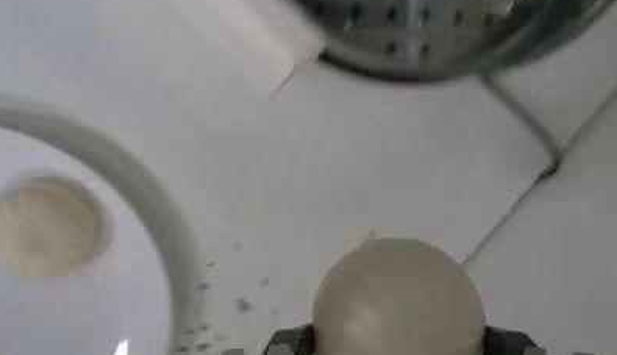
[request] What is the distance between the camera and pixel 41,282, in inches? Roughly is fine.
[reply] 19
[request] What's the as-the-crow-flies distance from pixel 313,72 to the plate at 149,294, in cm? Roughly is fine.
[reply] 26
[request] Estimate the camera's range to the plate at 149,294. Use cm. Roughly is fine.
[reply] 50
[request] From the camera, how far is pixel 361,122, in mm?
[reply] 512
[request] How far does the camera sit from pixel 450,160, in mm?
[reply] 534
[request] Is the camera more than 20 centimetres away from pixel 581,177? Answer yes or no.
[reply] yes
